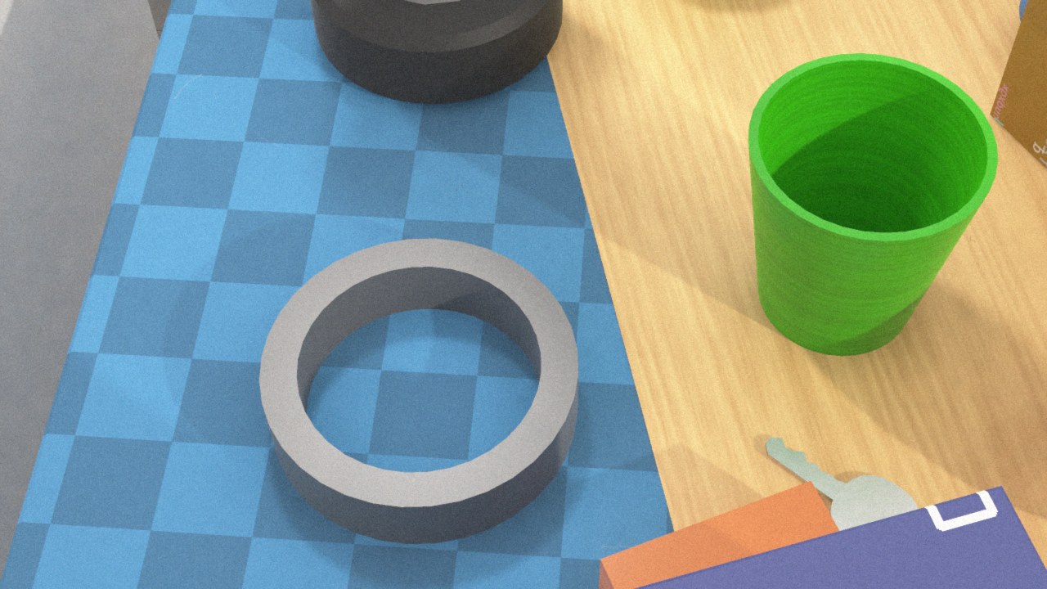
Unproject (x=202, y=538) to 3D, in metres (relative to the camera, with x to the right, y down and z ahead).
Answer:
(-0.098, 0.075, 0.484)

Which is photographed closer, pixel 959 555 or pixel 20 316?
pixel 959 555

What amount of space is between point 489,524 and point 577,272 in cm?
10.2

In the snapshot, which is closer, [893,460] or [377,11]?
[893,460]

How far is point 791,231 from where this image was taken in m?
0.47

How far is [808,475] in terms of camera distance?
49.1cm

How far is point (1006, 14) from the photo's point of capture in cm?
60.9

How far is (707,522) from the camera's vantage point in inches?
18.00

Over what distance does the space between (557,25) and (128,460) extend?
227 mm

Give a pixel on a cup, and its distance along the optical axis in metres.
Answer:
(865, 177), 0.525 metres

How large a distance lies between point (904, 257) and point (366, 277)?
0.555 ft

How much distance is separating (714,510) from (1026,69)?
195 millimetres

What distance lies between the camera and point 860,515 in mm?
482

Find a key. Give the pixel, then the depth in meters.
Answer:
(842, 496), 0.486 meters

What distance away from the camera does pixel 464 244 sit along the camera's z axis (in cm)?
51.8

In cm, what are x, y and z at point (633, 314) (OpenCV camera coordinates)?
(3.7, 0.7, 53.0)

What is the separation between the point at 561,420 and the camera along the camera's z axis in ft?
1.57

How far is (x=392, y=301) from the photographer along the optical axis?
1.726 feet

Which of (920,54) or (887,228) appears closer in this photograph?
(887,228)
